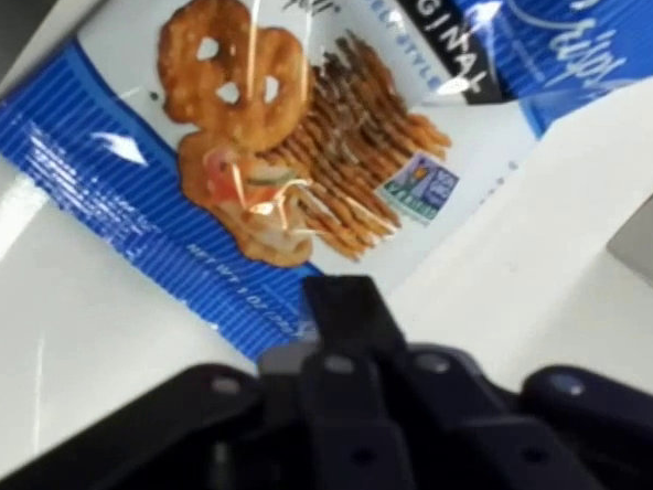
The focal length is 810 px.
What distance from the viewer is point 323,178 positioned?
22.2 centimetres

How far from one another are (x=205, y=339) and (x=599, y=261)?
13.4 centimetres

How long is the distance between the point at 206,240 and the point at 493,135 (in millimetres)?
82

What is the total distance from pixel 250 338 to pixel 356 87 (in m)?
0.080

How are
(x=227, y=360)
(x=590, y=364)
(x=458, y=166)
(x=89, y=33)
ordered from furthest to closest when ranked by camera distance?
1. (x=590, y=364)
2. (x=227, y=360)
3. (x=458, y=166)
4. (x=89, y=33)

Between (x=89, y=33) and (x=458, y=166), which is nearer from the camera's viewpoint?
(x=89, y=33)

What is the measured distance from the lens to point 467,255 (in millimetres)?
273

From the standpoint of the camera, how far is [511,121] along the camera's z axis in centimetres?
22.5

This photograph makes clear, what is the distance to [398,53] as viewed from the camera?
0.212 m

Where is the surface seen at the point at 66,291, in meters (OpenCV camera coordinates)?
(-0.079, 0.014, 0.238)

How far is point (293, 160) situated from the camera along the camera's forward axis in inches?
8.63

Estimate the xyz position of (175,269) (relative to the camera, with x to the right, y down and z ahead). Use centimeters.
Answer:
(-4.3, 0.7, 23.0)

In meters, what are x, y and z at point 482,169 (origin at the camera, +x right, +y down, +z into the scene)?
(0.041, -0.021, 0.230)

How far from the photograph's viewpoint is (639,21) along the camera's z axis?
208 millimetres

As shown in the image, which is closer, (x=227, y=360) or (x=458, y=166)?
(x=458, y=166)

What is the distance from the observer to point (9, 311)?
0.770ft

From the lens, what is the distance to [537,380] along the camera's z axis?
129 millimetres

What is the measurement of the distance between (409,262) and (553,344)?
8.5 centimetres

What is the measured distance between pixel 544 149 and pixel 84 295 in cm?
14.9

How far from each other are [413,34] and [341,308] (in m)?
0.088

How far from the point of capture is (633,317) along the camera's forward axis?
0.301 metres

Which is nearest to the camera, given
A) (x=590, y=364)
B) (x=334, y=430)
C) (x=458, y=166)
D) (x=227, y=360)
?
(x=334, y=430)

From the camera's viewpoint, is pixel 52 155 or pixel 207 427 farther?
pixel 52 155
